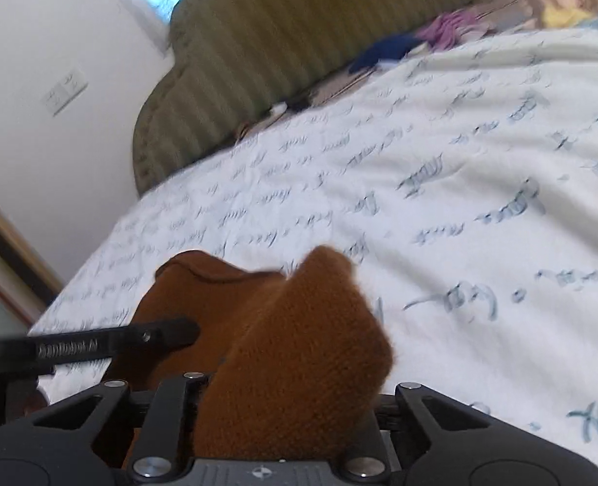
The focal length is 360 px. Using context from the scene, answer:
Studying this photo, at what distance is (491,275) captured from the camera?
0.154 meters

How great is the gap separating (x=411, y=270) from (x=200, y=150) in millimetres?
1154

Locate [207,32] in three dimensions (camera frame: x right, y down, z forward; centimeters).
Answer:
(-29.6, -74.8, 108.9)

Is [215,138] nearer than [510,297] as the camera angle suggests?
No

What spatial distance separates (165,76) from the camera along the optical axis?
3.626ft

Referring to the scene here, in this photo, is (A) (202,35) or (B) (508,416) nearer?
(B) (508,416)

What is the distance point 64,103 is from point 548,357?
1423mm

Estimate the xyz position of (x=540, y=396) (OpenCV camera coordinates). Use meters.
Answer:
(0.088, 0.051, 0.099)

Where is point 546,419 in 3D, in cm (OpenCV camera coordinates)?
(8.6, 5.6, 9.1)

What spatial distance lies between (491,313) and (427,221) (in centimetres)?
8.9

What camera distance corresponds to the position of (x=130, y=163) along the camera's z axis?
1.184 m

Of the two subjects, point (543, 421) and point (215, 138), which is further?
point (215, 138)

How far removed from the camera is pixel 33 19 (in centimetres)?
88.2

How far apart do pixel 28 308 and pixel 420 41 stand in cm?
170.3

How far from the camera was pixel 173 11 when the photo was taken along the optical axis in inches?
40.93

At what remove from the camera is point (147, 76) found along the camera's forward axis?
1116 millimetres

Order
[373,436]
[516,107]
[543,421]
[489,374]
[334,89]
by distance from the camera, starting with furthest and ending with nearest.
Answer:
1. [334,89]
2. [516,107]
3. [489,374]
4. [543,421]
5. [373,436]

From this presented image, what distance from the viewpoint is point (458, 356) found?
0.134 metres

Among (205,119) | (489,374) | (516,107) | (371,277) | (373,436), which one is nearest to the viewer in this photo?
(373,436)

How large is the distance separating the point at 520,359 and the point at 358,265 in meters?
0.123

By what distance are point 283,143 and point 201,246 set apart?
195mm

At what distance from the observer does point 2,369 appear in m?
0.129

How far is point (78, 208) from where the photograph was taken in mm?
1159
